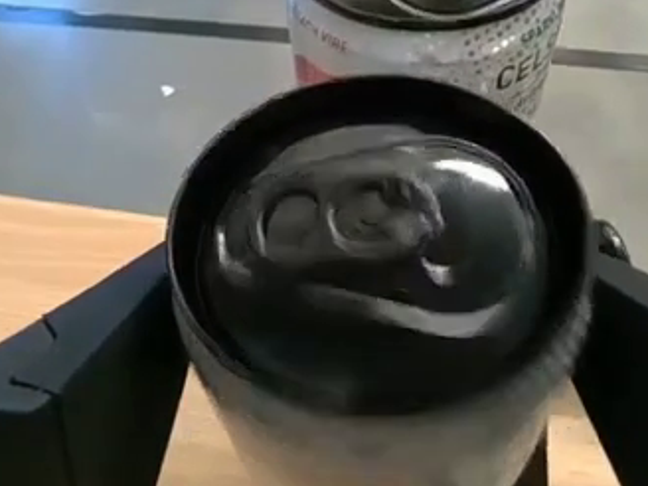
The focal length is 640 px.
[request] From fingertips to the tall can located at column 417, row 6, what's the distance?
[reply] I'd put it at 4.4 centimetres.
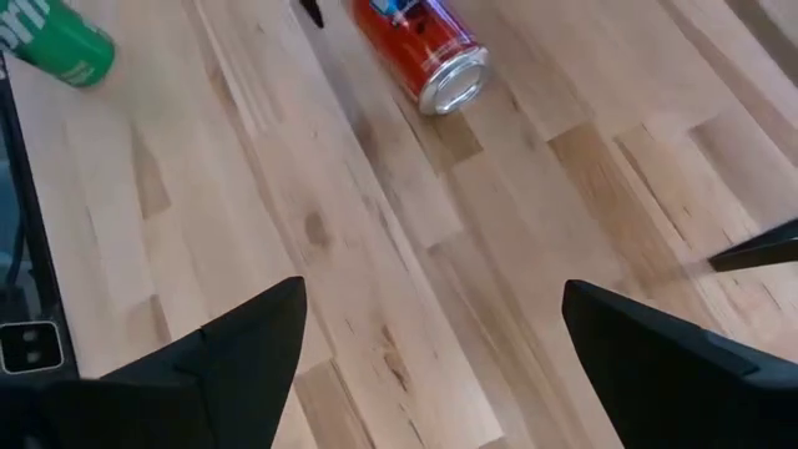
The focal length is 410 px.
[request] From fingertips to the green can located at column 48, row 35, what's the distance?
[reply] I'd put it at 44.3 centimetres.
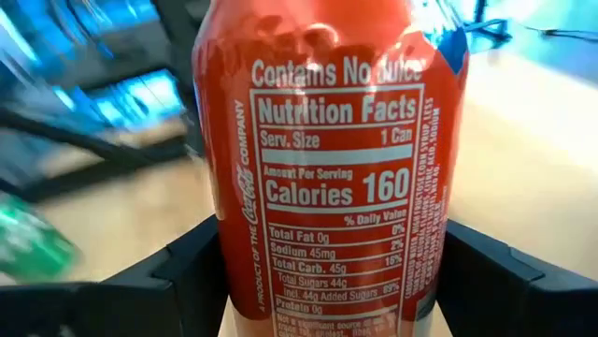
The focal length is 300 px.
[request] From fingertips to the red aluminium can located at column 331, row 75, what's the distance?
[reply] I'd put it at 6.6 centimetres.
